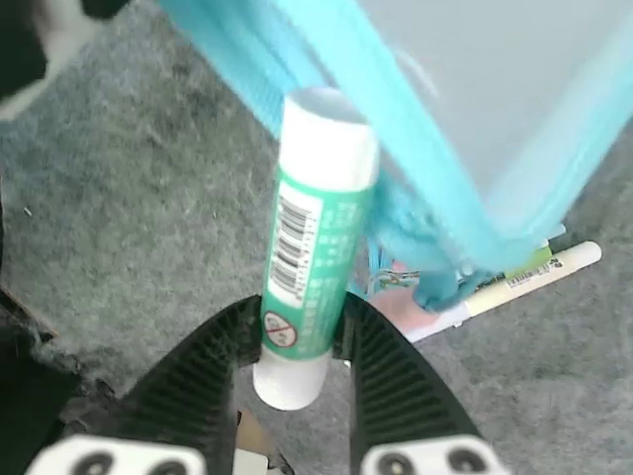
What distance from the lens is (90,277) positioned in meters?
0.233

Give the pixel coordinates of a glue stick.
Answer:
(316,228)

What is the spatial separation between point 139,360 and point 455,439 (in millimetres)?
219

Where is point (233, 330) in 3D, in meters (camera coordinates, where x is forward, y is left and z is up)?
(0.108, 0.022, -0.022)

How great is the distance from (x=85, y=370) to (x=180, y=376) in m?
0.195

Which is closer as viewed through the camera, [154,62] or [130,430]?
[130,430]

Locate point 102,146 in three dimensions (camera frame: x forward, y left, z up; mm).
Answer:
(207, 103, 42)

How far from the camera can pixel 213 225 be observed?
221mm

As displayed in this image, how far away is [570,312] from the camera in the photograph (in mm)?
241

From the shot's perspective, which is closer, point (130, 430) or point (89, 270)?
point (130, 430)

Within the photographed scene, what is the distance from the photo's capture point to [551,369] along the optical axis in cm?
25.4

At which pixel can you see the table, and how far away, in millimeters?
(129,197), 216 millimeters

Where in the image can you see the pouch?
[495, 100]

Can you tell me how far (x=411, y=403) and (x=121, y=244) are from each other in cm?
18.4

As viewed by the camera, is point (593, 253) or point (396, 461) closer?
point (396, 461)

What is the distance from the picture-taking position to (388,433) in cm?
8.3

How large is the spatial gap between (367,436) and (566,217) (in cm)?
18.4

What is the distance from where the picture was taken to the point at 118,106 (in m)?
0.200

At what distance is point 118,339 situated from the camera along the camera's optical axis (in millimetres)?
248

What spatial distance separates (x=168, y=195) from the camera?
0.707ft
